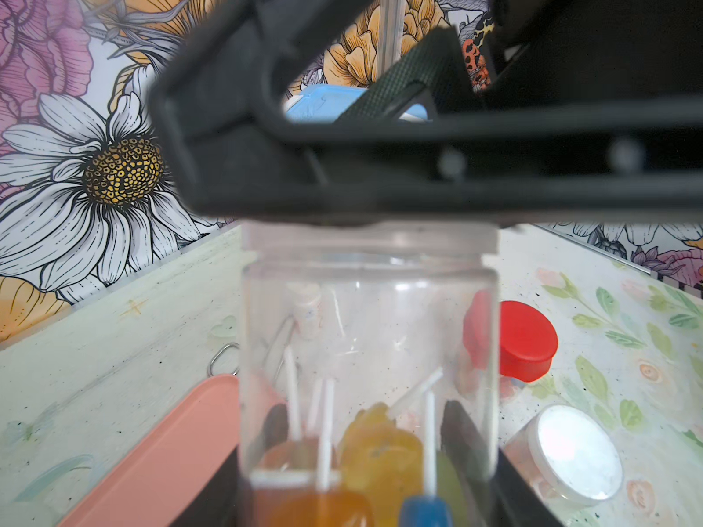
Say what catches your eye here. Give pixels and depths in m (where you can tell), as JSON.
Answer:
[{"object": "clear jar", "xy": [369, 318]}, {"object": "candies", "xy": [380, 448], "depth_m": 0.067}]

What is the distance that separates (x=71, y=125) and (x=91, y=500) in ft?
1.265

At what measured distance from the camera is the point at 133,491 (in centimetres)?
29.0

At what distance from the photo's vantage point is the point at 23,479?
0.991 ft

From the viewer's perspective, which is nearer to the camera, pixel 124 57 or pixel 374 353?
pixel 374 353

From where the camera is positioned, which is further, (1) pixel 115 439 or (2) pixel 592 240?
(2) pixel 592 240

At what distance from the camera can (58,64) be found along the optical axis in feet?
1.139

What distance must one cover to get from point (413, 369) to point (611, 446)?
0.760ft

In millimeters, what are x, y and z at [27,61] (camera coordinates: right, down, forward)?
(-346, -203, 331)

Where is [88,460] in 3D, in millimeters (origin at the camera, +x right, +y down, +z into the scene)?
(-257, 181, 311)

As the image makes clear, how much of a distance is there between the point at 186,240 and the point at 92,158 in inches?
7.10

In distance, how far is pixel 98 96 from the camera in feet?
1.256

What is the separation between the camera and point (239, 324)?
0.419m

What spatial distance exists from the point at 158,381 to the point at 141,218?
0.252 meters

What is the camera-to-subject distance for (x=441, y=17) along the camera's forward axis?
58.1 cm

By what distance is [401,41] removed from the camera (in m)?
0.658

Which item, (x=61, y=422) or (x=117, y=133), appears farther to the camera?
(x=117, y=133)

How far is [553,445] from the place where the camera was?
19.9 centimetres
